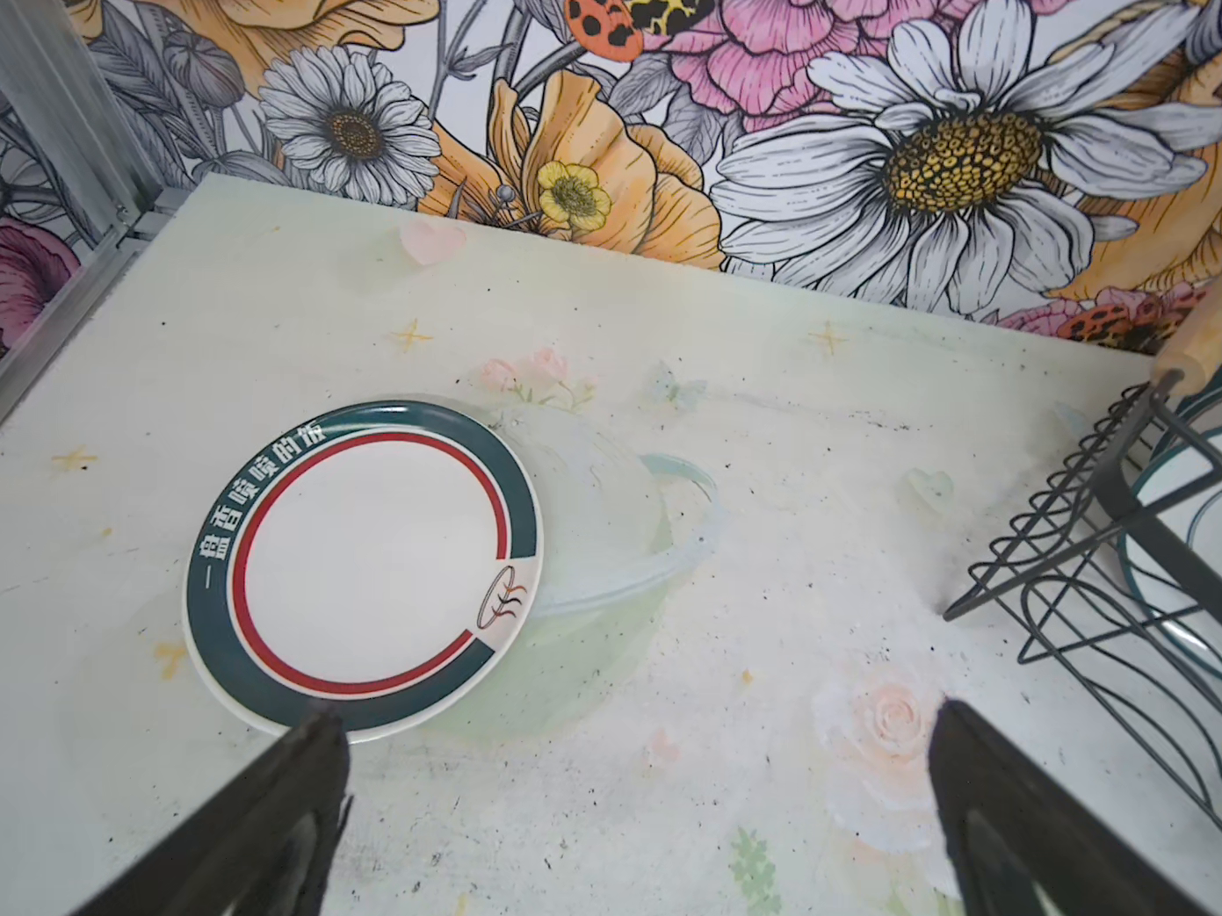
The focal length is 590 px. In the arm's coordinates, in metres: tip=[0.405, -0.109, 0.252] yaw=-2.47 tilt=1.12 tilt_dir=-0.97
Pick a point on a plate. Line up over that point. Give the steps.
Plate: at (362, 579)
Spot straight below the gripper: (557, 840)
Gap right in the image ~ -0.117 m
Gap up in the image ~ 0.111 m
Image right, in the arm's axes = (cos(yaw), sin(yaw)) = (cos(-2.47), sin(-2.47)) = (-0.783, -0.622)
Image up, in the arm's axes = (-sin(yaw), cos(yaw)) = (0.622, -0.783)
Move = gap right * image right + gap up * image up = -0.117 * (-0.783, -0.622) + 0.111 * (0.622, -0.783) = (0.161, -0.014) m
New position = tip + move = (0.405, -0.109) + (0.161, -0.014) = (0.566, -0.123) m
Length of the move = sqrt(0.161**2 + (-0.014)**2) = 0.162 m
Lined up before the move (within 0.02 m)? 0.162 >= 0.02, so no
